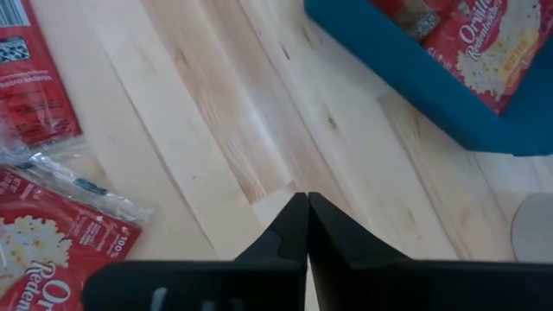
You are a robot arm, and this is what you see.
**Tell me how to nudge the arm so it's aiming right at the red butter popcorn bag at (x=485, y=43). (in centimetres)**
Right: 18.4cm; up: 6.5cm

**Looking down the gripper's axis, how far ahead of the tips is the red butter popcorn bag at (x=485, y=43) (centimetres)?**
18.6cm

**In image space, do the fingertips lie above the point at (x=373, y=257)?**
Yes

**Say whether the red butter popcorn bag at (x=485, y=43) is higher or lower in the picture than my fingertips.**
Higher

